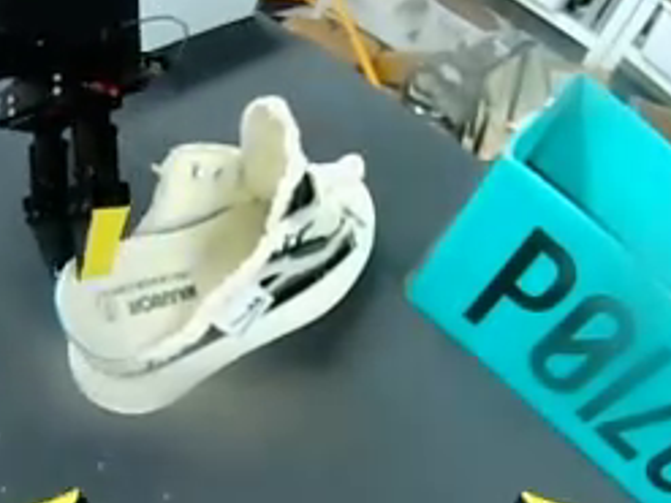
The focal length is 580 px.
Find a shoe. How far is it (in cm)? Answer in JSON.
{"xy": [186, 324], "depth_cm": 32.7}
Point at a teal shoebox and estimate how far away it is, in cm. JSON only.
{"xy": [596, 273], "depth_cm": 34.2}
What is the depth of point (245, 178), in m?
0.369
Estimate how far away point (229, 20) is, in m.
0.654
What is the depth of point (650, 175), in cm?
52.5
